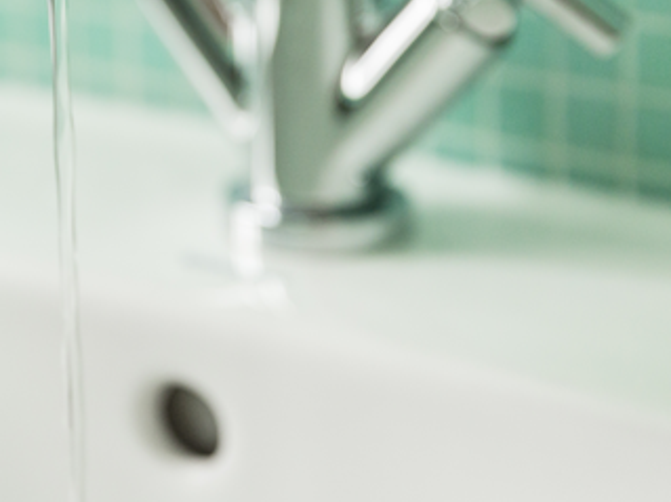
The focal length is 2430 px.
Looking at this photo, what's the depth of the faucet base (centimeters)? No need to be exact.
70cm
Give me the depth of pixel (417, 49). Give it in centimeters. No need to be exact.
67cm
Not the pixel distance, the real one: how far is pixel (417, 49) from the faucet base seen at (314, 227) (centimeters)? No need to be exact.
6cm
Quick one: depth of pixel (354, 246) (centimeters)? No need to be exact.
70cm
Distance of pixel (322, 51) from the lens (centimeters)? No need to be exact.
68cm
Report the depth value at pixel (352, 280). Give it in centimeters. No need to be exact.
68cm
